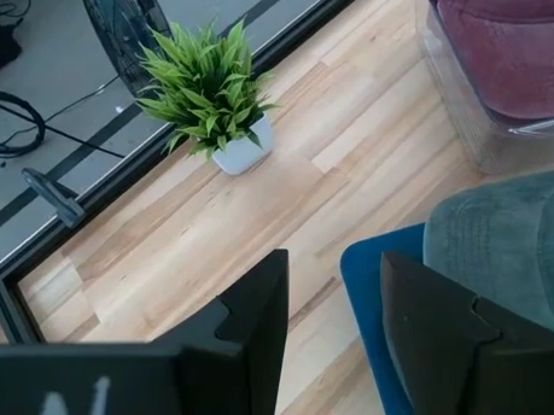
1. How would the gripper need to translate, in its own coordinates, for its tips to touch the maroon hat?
16.5 cm to the right, then 8.4 cm up, then 24.7 cm forward
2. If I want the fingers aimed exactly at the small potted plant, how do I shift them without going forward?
9.1 cm to the left, then 2.4 cm up
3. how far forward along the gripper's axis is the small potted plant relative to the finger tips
roughly 23.9 cm
